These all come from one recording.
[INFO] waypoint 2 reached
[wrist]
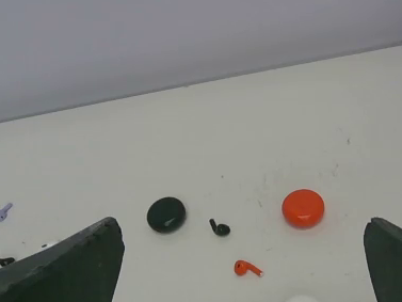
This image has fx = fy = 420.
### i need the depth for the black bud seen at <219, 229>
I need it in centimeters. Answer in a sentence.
The camera is separated from the black bud seen at <219, 229> by 49 centimeters.

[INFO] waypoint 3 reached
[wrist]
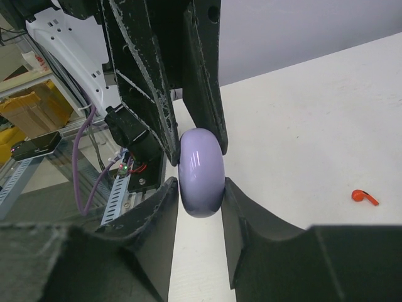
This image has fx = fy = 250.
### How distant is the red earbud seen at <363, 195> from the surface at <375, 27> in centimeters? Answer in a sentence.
A straight line from the surface at <375, 27> to the red earbud seen at <363, 195> would be 61 centimeters long.

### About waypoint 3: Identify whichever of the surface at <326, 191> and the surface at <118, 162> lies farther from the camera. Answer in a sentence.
Checking the surface at <326, 191> against the surface at <118, 162>, the farther from the camera turns out to be the surface at <118, 162>.

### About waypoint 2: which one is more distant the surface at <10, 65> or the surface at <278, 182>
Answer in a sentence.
Of the two, the surface at <10, 65> and the surface at <278, 182>, the farther is the surface at <10, 65>.

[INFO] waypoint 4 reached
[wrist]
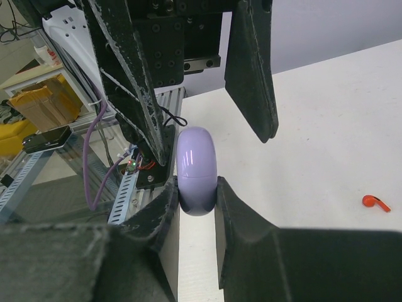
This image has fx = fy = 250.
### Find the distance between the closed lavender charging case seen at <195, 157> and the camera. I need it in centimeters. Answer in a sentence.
Seen from the camera, the closed lavender charging case seen at <195, 157> lies at a depth of 12 centimeters.

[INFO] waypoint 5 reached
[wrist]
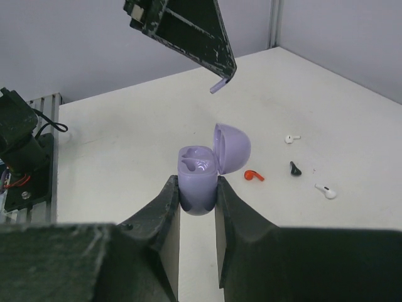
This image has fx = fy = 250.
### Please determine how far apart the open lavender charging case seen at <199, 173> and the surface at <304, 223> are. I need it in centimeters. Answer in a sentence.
The distance separating the open lavender charging case seen at <199, 173> and the surface at <304, 223> is roughly 28 centimeters.

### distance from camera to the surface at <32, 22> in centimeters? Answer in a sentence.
The surface at <32, 22> has a depth from the camera of 58 centimeters.

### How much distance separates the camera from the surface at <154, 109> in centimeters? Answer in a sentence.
Relative to the camera, the surface at <154, 109> sits at a depth of 59 centimeters.

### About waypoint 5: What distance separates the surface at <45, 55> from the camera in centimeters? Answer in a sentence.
The surface at <45, 55> has a depth from the camera of 63 centimeters.

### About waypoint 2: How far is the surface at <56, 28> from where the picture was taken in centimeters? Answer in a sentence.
The surface at <56, 28> appears at a camera distance of 71 centimeters.

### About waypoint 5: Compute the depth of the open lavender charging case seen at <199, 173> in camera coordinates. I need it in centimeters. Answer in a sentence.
As far as I can tell, the open lavender charging case seen at <199, 173> is 12 centimeters from the camera.

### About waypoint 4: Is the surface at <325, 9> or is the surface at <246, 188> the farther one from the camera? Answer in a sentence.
Of the surface at <325, 9> and the surface at <246, 188>, the one sitting further away is the surface at <325, 9>.

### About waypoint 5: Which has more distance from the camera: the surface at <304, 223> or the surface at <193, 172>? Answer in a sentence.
Measured from the camera, the farther of the surface at <193, 172> and the surface at <304, 223> is the surface at <304, 223>.

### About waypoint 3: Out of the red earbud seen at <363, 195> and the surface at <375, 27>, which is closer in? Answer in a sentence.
Comparing the red earbud seen at <363, 195> and the surface at <375, 27>, the smaller distance from the camera belongs to the red earbud seen at <363, 195>.

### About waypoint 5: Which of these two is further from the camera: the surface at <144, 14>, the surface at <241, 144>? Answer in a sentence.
Depth comparison of the surface at <144, 14> and the surface at <241, 144>: the farther is the surface at <144, 14>.

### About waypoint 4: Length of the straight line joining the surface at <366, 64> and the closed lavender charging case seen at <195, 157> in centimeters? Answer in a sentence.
From the surface at <366, 64> to the closed lavender charging case seen at <195, 157> it is 64 centimeters.

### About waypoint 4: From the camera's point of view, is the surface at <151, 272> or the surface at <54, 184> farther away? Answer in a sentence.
Of the surface at <54, 184> and the surface at <151, 272>, the one with the larger depth is the surface at <54, 184>.

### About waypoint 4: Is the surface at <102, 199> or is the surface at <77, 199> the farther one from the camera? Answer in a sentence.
Seen from the camera, of the surface at <102, 199> and the surface at <77, 199> the further one is the surface at <77, 199>.

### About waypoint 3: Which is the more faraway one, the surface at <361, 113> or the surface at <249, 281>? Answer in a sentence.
Between the surface at <361, 113> and the surface at <249, 281>, the greater distance from the camera belongs to the surface at <361, 113>.

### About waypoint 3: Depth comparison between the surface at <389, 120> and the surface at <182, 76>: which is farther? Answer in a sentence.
Of the surface at <389, 120> and the surface at <182, 76>, the one sitting further away is the surface at <389, 120>.

